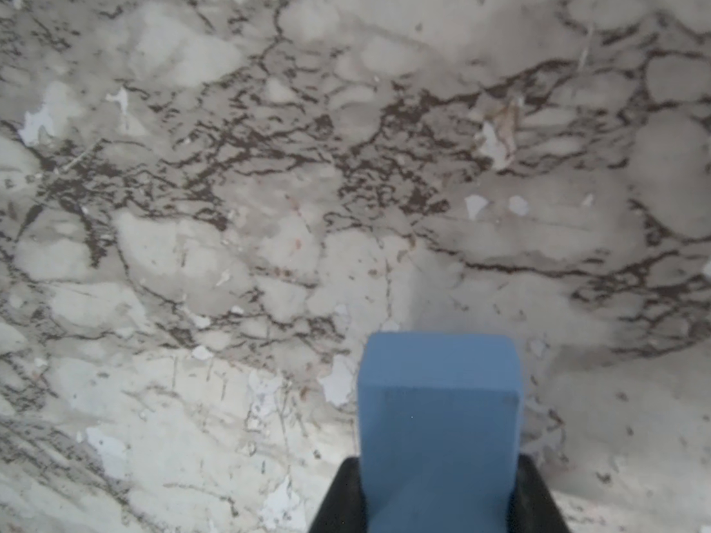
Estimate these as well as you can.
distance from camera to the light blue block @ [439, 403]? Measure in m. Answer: The camera is 0.076 m from the light blue block @ [439, 403].
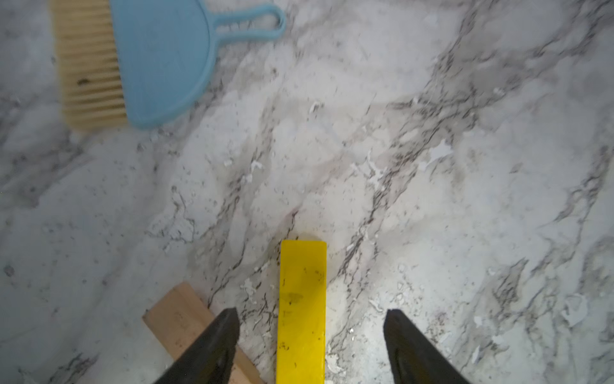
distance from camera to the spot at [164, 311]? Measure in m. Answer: The camera is 0.129 m from the spot at [164, 311].
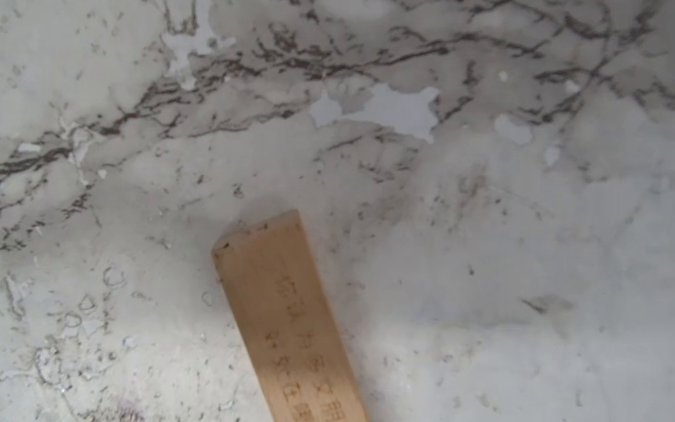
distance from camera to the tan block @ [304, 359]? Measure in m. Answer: The camera is 0.118 m from the tan block @ [304, 359].
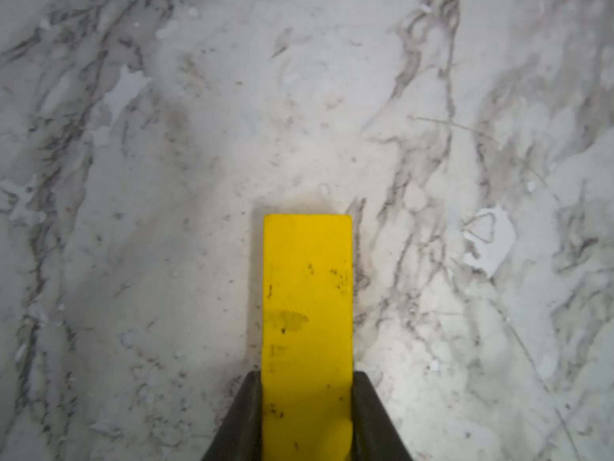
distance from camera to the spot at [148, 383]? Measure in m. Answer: The camera is 0.096 m from the spot at [148, 383].
